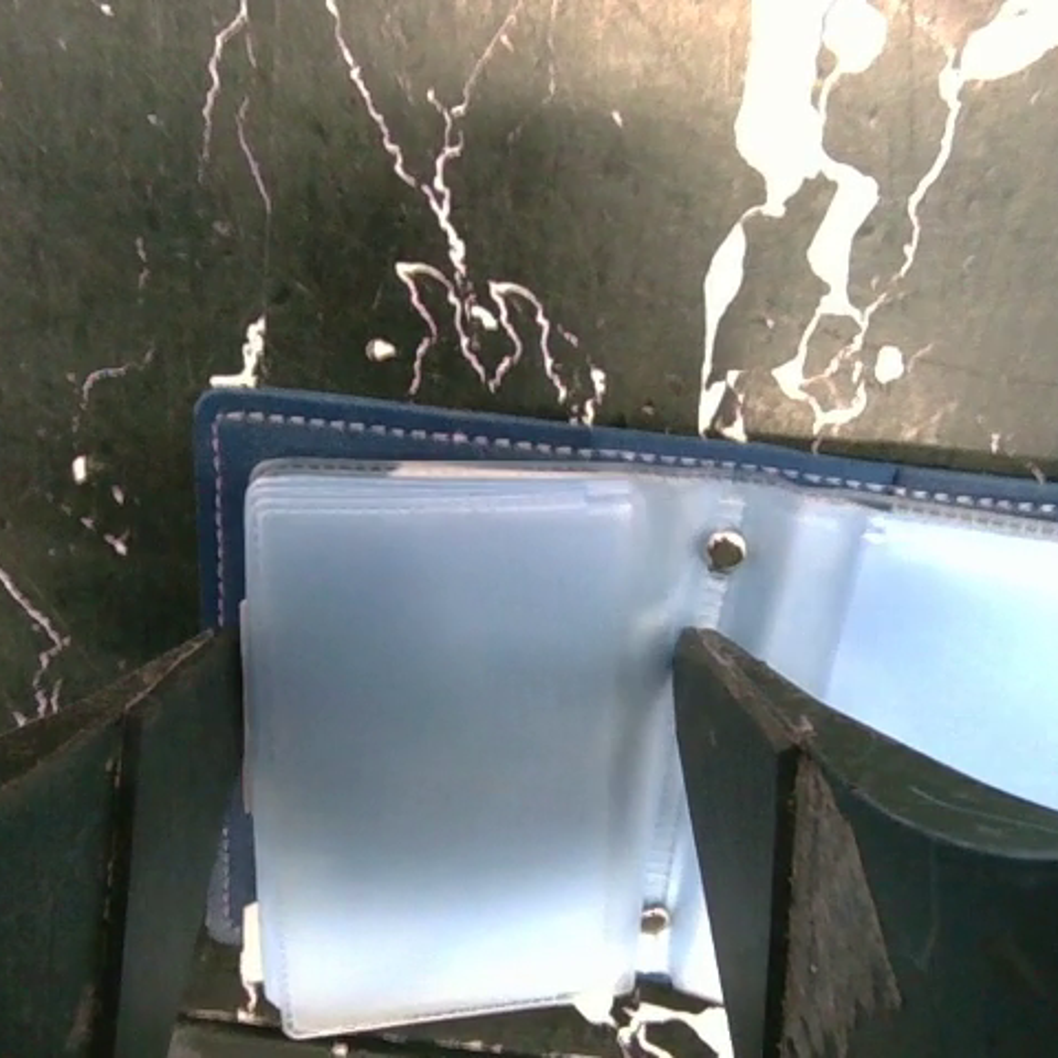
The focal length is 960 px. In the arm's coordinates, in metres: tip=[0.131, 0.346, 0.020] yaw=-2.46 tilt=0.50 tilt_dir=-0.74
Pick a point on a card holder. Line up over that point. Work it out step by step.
Card holder: pixel (474, 596)
Where the gripper would land: (456, 651)
Offset right in the image: about 0.004 m
Offset up in the image: about 0.012 m
Image right, in the arm's axes = (cos(yaw), sin(yaw)) = (cos(-2.46), sin(-2.46)) = (-0.777, -0.630)
Image up, in the arm's axes = (-sin(yaw), cos(yaw)) = (0.630, -0.777)
Move = offset right * image right + offset up * image up = 0.004 * (-0.777, -0.630) + 0.012 * (0.630, -0.777) = (0.004, -0.012) m
New position = tip + move = (0.131, 0.346) + (0.004, -0.012) = (0.135, 0.334) m
Length of the move = sqrt(0.004^2 + (-0.012)^2) = 0.013 m
Lined up already (within 0.02 m)? 0.013 < 0.02, so yes
